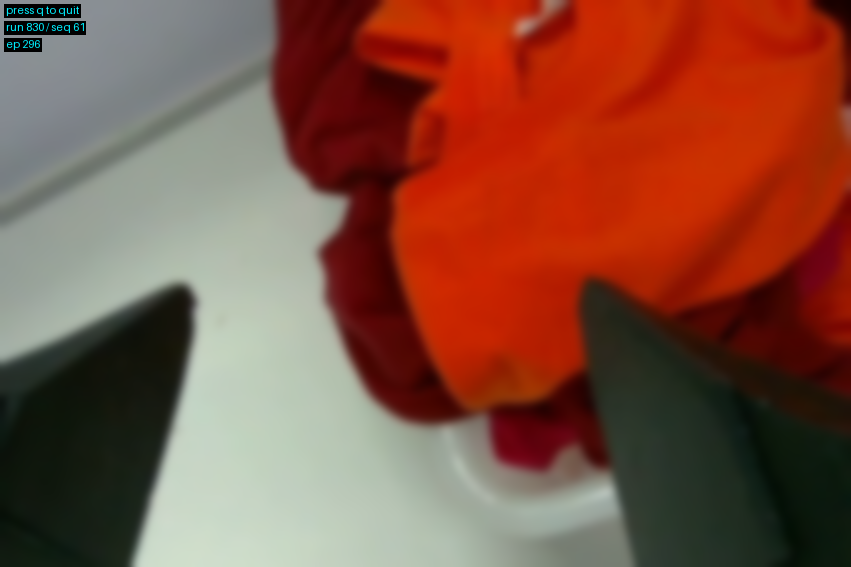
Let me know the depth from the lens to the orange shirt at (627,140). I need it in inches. 8.8 in
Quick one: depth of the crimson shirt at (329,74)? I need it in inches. 13.2 in
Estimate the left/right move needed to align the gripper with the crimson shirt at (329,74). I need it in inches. 1.3 in left
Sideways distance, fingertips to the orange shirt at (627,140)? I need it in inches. 3.1 in right
